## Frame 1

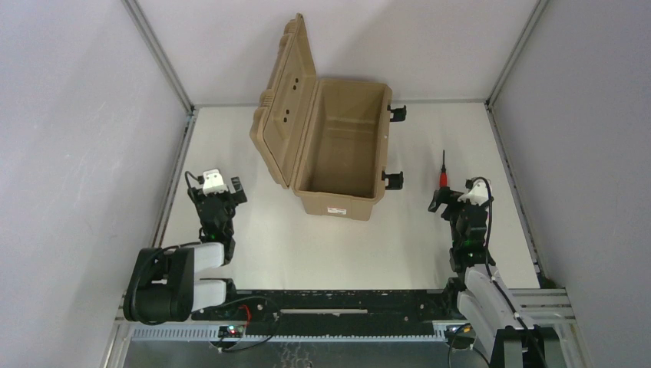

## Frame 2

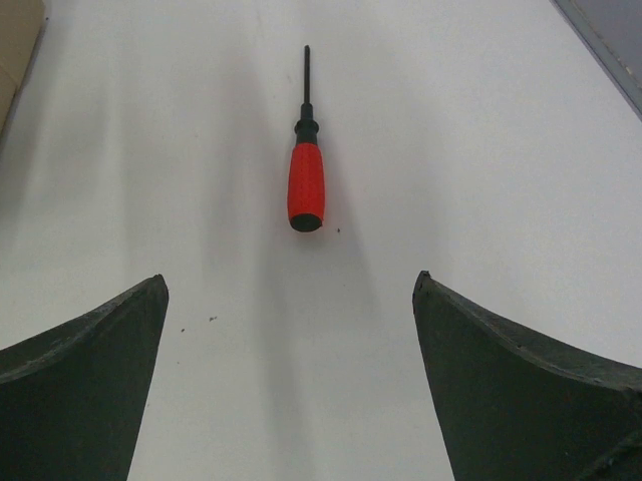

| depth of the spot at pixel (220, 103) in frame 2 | 12.5 inches. |
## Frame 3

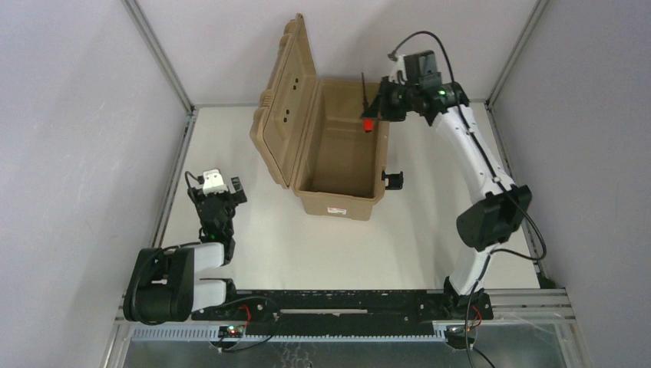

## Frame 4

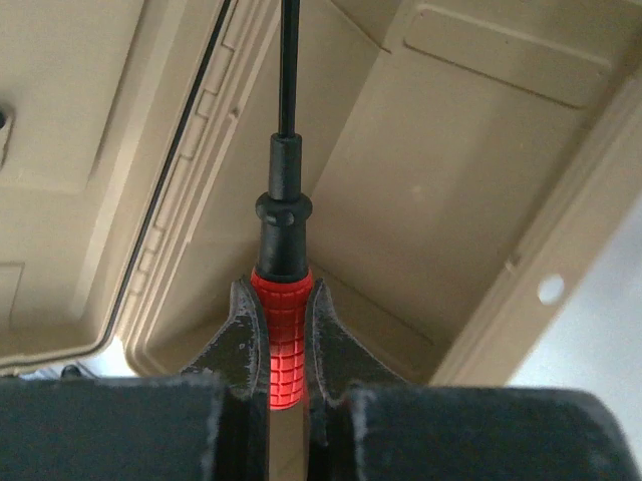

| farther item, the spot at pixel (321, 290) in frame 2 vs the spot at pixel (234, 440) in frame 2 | The spot at pixel (321, 290) in frame 2. |
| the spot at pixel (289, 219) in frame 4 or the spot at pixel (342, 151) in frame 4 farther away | The spot at pixel (342, 151) in frame 4. |
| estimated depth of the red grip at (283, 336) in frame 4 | 3.8 inches. |
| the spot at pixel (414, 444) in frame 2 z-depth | 8.2 inches. |
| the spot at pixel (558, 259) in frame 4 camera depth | 8.4 inches. |
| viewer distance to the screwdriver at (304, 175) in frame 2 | 10.0 inches. |
